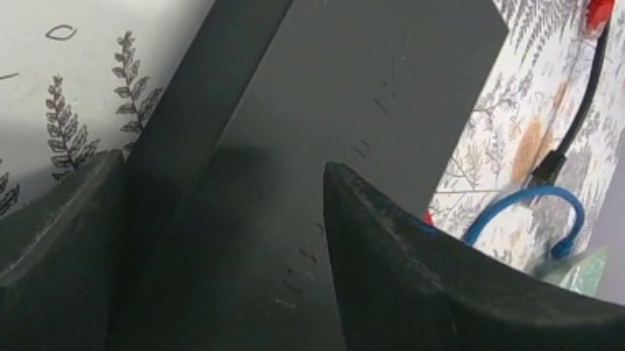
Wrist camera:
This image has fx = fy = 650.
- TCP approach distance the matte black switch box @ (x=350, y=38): 1.3 inches
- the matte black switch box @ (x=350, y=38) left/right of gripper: right
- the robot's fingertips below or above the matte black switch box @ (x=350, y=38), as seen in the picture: below
